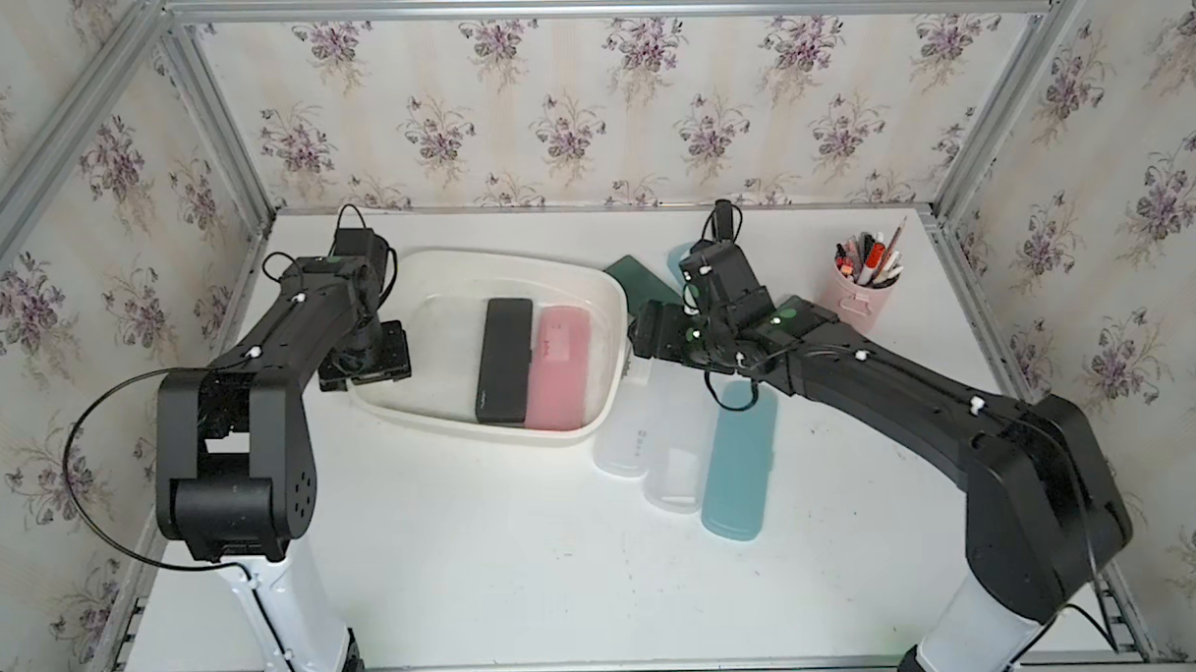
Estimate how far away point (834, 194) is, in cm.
126.3
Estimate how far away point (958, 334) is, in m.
1.088
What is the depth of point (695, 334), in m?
0.771
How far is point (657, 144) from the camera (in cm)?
118.1
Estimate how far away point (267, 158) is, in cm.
117.2
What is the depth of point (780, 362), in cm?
63.2
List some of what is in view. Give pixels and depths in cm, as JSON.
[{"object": "pink pencil case", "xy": [559, 348], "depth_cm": 103.8}, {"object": "black pencil case", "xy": [505, 358], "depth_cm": 101.6}]
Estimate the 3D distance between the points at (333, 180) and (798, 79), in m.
0.773
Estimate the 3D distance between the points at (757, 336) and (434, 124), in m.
0.700
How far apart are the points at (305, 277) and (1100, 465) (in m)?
0.653
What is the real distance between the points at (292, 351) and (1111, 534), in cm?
60.1
